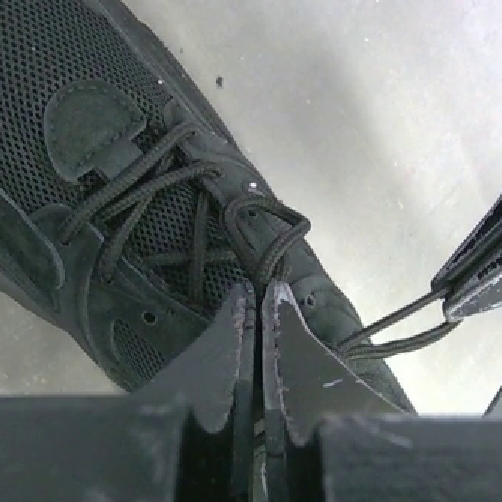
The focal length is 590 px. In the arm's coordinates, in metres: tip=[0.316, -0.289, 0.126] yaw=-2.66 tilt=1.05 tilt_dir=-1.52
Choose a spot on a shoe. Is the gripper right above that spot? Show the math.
Shoe: at (45, 137)
Spot straight below the gripper: (105, 276)
Error right in the image ≈ -0.045 m
Error up in the image ≈ 0.042 m
Image right, in the arm's axes = (cos(yaw), sin(yaw)) = (cos(-2.66), sin(-2.66)) = (-0.886, -0.463)
Image up, in the arm's axes = (-sin(yaw), cos(yaw)) = (0.463, -0.886)
Move = error right × image right + error up × image up = -0.045 × (-0.886, -0.463) + 0.042 × (0.463, -0.886) = (0.059, -0.016) m
Goal = tip + move = (0.316, -0.289) + (0.059, -0.016) = (0.375, -0.305) m
Length of the move = √(0.059² + (-0.016)²) = 0.061 m
Lined up (within 0.02 m)? 0.061 ≥ 0.02, so no
